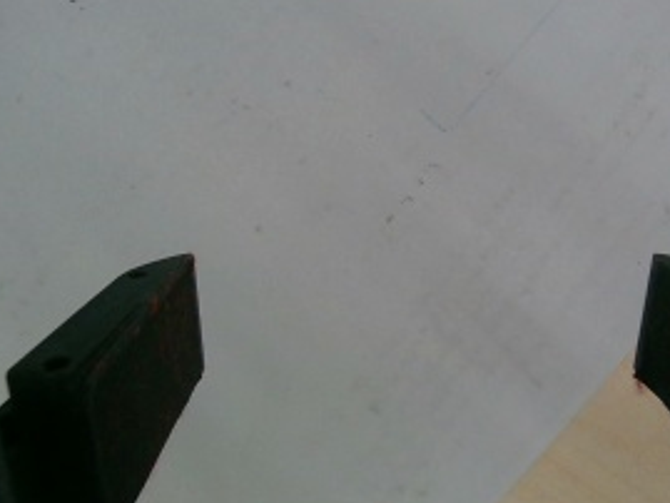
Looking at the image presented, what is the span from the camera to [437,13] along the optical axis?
0.783ft

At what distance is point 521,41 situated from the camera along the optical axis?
0.235 m

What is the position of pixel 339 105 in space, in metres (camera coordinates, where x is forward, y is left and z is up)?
(0.242, -0.003, 0.065)

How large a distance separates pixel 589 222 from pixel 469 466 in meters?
0.119

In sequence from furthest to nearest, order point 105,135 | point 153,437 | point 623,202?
point 105,135, point 623,202, point 153,437

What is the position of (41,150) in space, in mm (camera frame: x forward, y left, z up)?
(254, 133, 46)

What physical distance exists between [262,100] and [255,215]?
0.169 feet

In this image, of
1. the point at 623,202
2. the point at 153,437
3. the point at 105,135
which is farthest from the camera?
the point at 105,135

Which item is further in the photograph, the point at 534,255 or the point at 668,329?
the point at 534,255

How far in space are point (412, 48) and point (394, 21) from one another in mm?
15

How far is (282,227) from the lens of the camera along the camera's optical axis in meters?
0.243

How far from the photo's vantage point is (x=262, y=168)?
24.4 cm

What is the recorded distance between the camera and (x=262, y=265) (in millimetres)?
243

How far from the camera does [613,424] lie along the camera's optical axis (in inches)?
9.64

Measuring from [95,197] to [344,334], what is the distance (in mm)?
128

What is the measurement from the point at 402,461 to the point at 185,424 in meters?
0.097

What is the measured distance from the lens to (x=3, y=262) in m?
0.254

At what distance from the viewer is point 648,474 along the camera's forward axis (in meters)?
0.243

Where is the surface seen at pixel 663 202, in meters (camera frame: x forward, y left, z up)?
(0.228, -0.144, 0.021)

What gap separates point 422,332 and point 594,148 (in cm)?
11.1

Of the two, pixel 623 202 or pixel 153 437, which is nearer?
pixel 153 437

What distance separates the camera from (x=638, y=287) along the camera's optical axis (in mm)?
228

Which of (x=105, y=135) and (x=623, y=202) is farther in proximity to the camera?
(x=105, y=135)
